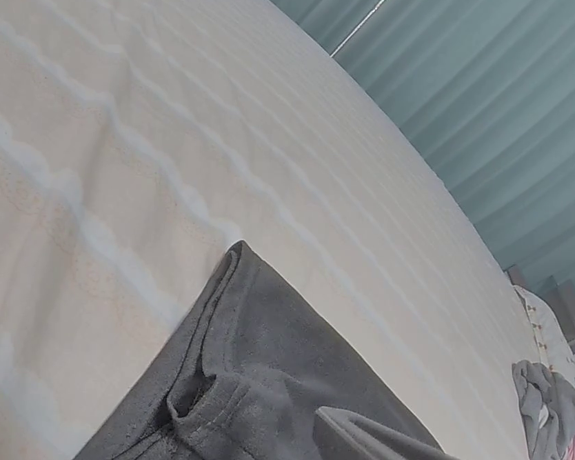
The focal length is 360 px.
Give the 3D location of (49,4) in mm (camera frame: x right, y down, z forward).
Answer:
(-194, -212, 241)

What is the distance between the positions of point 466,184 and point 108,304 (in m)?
1.785

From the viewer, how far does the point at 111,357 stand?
12.9 cm

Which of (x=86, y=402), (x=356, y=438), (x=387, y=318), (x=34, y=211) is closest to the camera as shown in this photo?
(x=356, y=438)

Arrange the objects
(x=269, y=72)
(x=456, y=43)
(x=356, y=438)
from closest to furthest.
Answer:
(x=356, y=438) → (x=269, y=72) → (x=456, y=43)

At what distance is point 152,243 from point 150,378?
7.3 centimetres

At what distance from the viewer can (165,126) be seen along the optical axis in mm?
250

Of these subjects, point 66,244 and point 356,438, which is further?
point 66,244

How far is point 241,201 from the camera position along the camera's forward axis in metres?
0.268

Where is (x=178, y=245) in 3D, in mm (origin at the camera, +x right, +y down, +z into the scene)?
(-60, 9, 194)

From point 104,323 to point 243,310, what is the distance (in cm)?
7.9

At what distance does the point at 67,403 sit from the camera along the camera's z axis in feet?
0.344

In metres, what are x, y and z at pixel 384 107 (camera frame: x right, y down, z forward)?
(0.439, -0.520, 1.586)

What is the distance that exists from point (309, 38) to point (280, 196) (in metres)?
1.093

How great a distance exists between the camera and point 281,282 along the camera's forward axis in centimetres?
22.8

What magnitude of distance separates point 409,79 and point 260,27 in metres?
0.959

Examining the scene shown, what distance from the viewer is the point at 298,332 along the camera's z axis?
0.212 metres

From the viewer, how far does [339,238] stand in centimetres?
36.3

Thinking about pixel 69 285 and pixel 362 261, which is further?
pixel 362 261

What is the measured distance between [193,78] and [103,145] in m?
0.183

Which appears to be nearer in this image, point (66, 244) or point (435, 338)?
point (66, 244)

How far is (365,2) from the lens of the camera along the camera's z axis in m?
1.412

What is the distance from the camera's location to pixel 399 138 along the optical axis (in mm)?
1182
